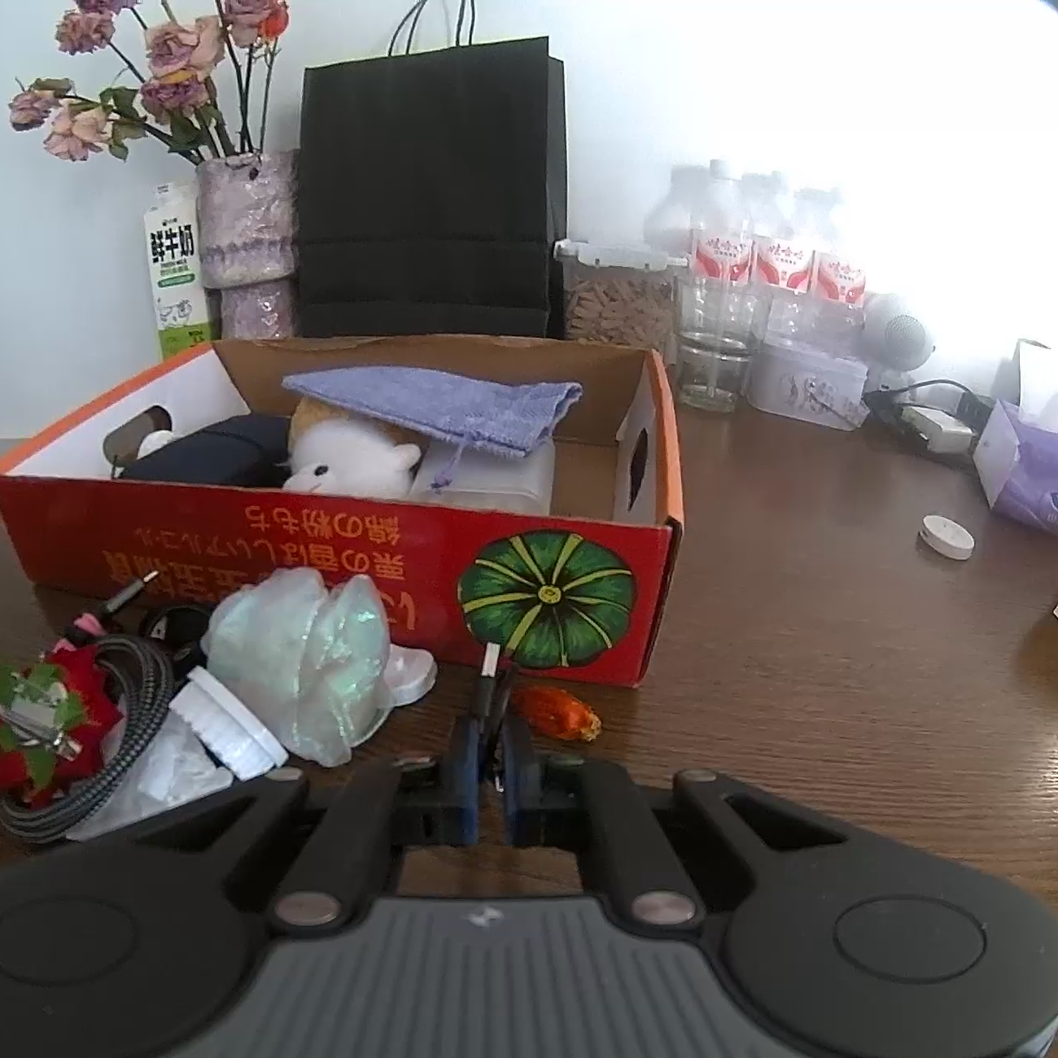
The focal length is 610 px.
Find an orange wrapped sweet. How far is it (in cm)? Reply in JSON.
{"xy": [560, 710], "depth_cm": 19.6}
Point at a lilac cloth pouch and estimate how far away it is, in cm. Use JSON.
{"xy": [438, 403], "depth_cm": 31.3}
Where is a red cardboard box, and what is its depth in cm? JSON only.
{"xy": [340, 561], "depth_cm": 20.8}
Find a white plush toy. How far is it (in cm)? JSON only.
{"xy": [356, 468], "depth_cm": 26.9}
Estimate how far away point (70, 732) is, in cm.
15.3
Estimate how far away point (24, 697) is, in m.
0.159
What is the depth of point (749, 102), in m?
0.413
